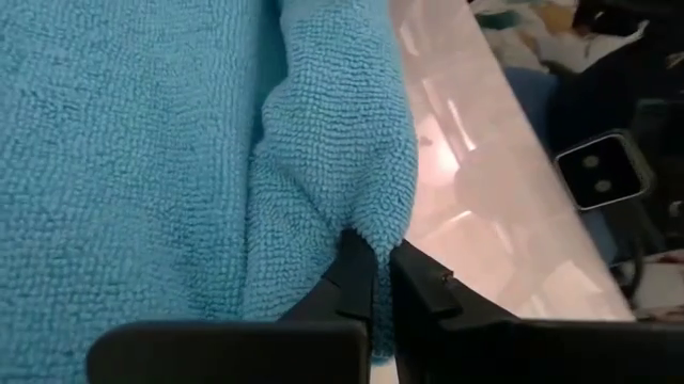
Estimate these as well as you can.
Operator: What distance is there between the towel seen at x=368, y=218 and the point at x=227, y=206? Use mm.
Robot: 46
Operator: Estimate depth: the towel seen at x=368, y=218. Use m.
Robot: 0.100
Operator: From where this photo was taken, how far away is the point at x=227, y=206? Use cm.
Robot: 11.0
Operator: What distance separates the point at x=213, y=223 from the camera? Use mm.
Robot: 108
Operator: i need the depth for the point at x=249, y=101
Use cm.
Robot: 12.8
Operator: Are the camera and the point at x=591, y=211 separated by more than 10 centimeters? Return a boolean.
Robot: True
